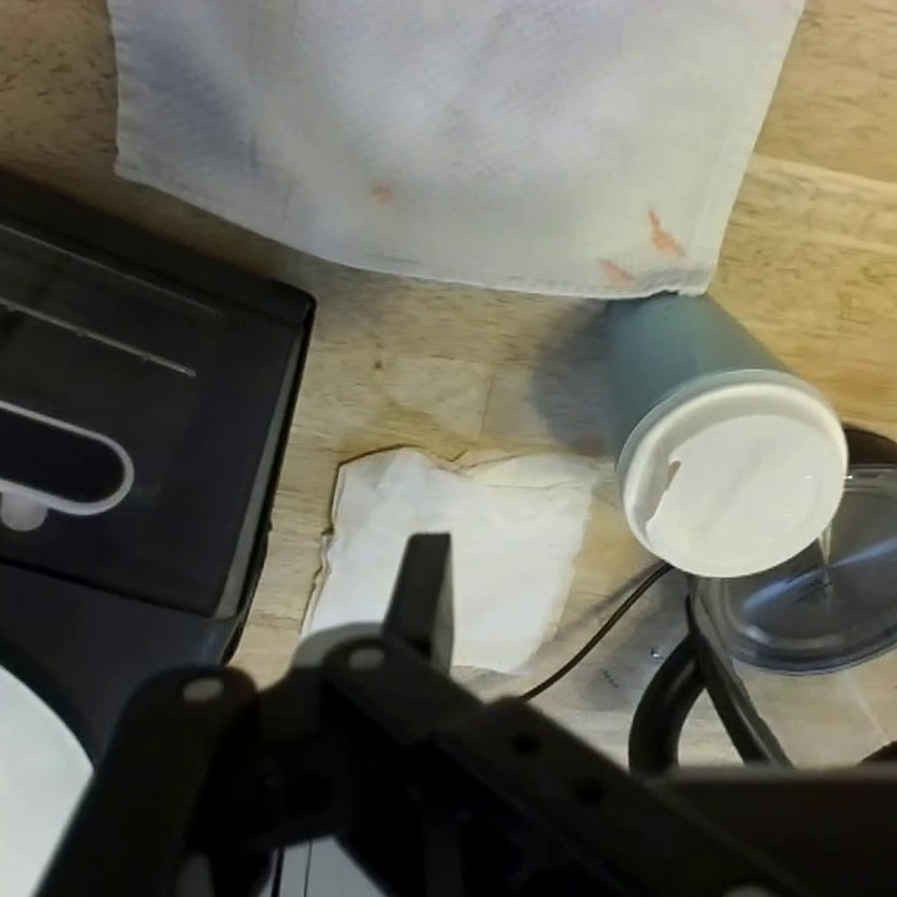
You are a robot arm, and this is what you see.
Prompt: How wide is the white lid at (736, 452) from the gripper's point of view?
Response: about 8.7 cm

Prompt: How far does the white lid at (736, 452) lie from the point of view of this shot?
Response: about 33.5 cm

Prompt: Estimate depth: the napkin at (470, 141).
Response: about 39.8 cm

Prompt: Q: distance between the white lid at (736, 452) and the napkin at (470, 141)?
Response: about 18.1 cm

